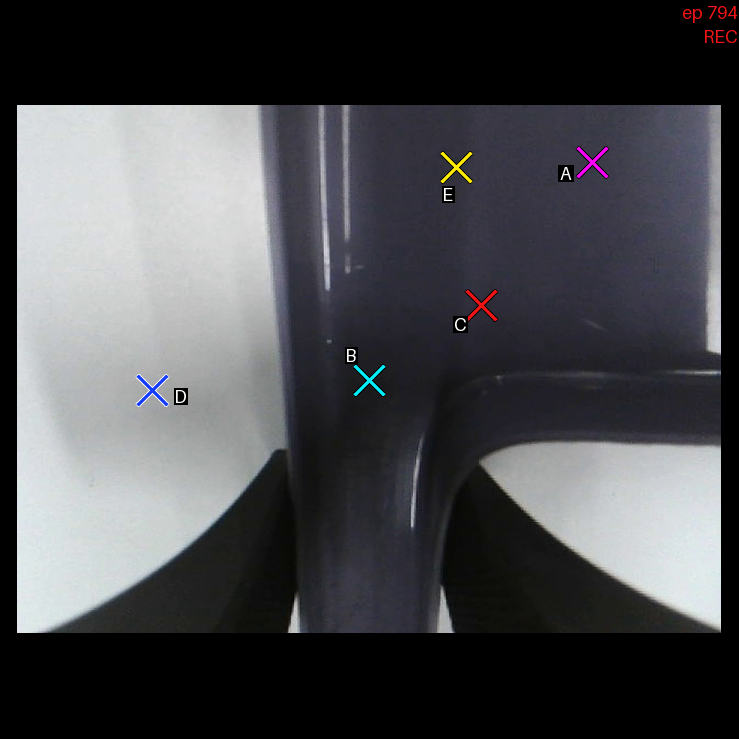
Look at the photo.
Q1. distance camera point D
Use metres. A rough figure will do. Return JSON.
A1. {"value_m": 0.12}

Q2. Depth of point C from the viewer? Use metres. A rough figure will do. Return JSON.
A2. {"value_m": 0.11}

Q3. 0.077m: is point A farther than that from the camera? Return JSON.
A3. {"value": true}

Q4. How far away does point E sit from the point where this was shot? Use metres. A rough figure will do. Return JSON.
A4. {"value_m": 0.11}

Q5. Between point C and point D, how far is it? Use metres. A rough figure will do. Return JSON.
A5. {"value_m": 0.07}

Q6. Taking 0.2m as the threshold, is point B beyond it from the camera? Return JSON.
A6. {"value": false}

